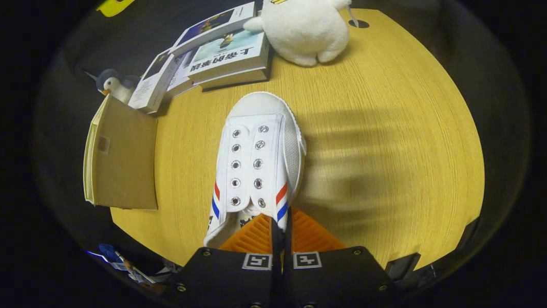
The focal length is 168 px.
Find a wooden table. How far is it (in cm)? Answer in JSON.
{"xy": [385, 156], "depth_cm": 21.0}
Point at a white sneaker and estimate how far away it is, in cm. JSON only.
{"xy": [259, 156], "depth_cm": 12.9}
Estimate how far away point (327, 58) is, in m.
0.263
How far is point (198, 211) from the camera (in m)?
0.248
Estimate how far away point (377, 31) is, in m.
0.297
